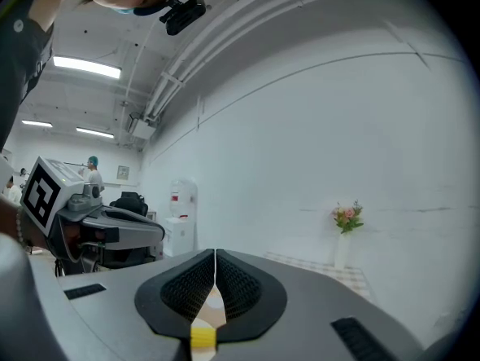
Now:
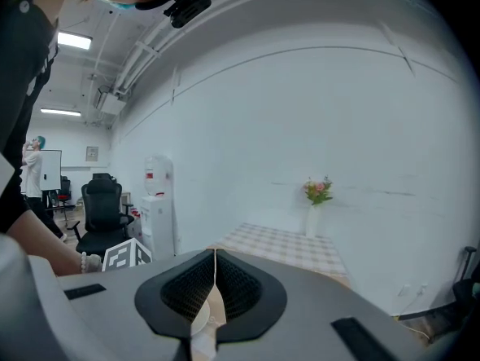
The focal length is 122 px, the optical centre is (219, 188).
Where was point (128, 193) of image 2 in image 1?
[154, 212]
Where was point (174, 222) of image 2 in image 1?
[196, 245]
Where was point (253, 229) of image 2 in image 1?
[277, 259]
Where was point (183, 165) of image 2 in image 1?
[207, 189]
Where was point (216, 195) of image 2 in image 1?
[239, 222]
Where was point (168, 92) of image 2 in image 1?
[194, 120]
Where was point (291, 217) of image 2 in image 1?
[319, 247]
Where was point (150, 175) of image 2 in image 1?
[176, 198]
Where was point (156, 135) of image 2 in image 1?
[183, 160]
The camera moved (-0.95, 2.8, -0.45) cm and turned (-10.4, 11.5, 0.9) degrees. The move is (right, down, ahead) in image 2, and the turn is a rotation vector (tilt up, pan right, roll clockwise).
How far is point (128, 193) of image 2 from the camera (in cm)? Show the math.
Same point in image 1: (154, 212)
Lens distortion: too large to triangulate
Estimated depth ≈ 226.5 cm
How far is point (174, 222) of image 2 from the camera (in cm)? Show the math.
Same point in image 1: (196, 245)
Lens distortion: small
Without the rotation = (196, 245) rotated by (10.4, -11.5, -0.9) degrees = (172, 223)
Shift in x = 172 - 174 = -2 px, too small to triangulate
Estimated depth ≈ 142.1 cm
